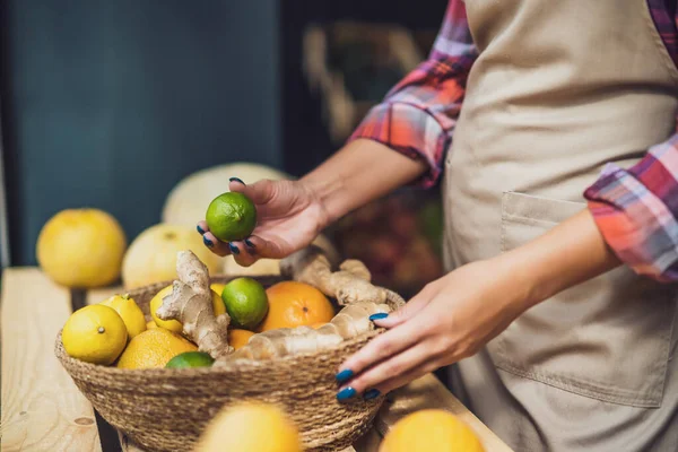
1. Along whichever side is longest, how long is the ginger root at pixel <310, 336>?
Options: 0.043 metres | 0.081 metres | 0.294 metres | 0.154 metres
0.154 metres
